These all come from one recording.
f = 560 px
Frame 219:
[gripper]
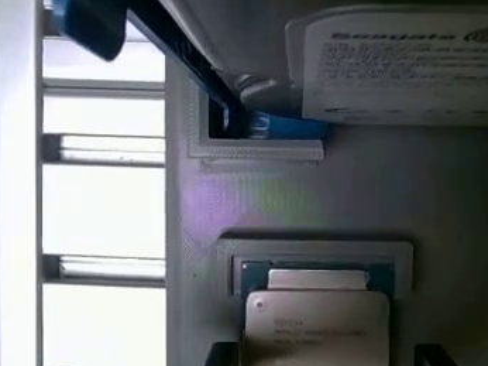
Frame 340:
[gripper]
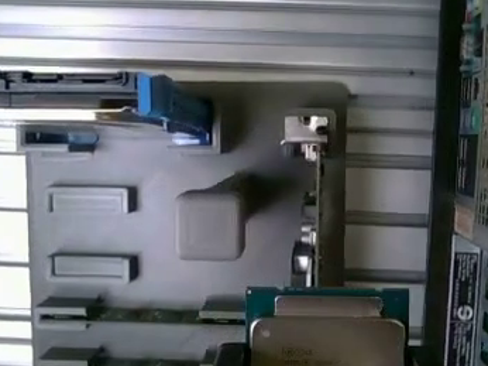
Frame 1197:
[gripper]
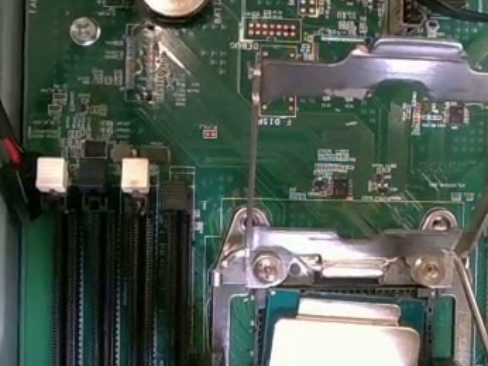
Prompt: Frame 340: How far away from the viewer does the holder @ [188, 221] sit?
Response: Approx. 23.8 centimeters.

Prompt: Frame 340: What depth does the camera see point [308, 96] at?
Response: Approx. 36.6 centimeters.

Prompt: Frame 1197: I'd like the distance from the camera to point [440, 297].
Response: Approx. 15.8 centimeters.

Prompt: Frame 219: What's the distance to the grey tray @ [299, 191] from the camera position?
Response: Approx. 16.9 centimeters.

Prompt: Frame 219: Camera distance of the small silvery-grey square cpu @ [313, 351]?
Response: Approx. 15.8 centimeters.

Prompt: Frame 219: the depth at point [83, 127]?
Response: Approx. 18.4 centimeters.

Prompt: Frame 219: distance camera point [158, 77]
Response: Approx. 17.8 centimeters.

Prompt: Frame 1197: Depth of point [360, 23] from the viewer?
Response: Approx. 16.0 centimeters.

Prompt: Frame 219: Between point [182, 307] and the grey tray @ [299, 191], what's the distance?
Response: Approx. 5.2 centimeters.

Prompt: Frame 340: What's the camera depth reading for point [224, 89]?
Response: Approx. 37.4 centimeters.

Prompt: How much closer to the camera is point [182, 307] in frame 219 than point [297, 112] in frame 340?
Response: 18.7 centimeters.

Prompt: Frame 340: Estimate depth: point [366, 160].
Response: Approx. 37.1 centimeters.

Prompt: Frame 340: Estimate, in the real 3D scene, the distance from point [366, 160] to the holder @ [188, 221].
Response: Approx. 17.3 centimeters.

